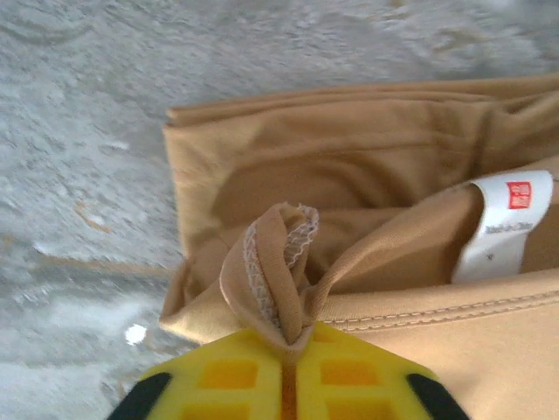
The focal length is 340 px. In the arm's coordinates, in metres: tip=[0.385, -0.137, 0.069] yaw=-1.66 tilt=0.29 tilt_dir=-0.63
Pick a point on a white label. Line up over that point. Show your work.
White label: at (517, 197)
Going straight down, the gripper lands at: (269, 272)
Error right in the picture ≈ 0.065 m
Error up in the picture ≈ 0.037 m
Picture right, in the arm's axes = (cos(yaw), sin(yaw)) = (cos(-1.66), sin(-1.66)) = (-0.089, -0.996)
Picture up, in the arm's axes = (-sin(yaw), cos(yaw)) = (0.996, -0.089)
Move = error right × picture right + error up × picture up = 0.065 × (-0.089, -0.996) + 0.037 × (0.996, -0.089) = (0.031, -0.068) m
New position = tip + move = (0.385, -0.137) + (0.031, -0.068) = (0.416, -0.205) m
Length of the move = √(0.031² + (-0.068)²) = 0.075 m
Lined up already (within 0.02 m)? 0.075 ≥ 0.02, so no
